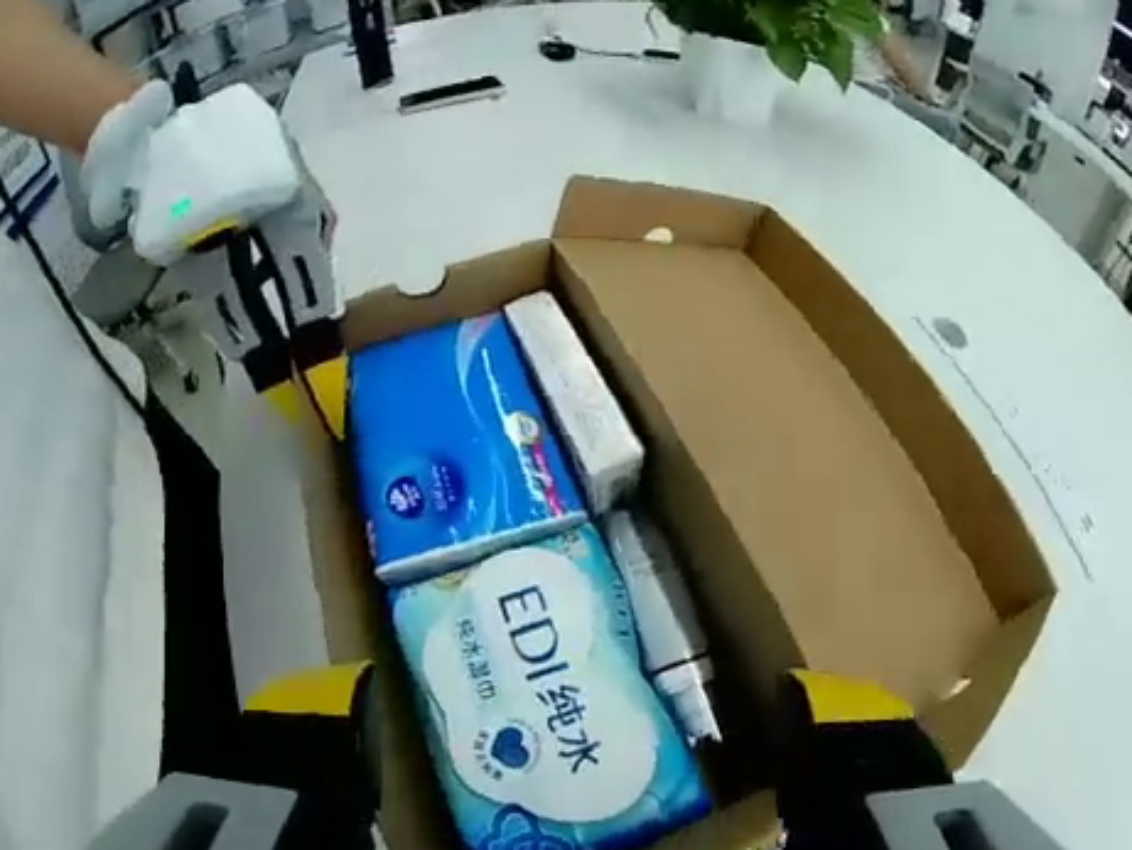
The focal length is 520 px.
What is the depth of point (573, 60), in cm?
73.5
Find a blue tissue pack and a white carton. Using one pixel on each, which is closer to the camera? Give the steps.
Blue tissue pack: pixel (561, 760), depth ≈ 15.7 cm
White carton: pixel (605, 448), depth ≈ 22.2 cm
Depths: 15.7 < 22.2
Closer: blue tissue pack
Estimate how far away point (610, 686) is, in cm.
17.2
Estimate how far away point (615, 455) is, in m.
0.220
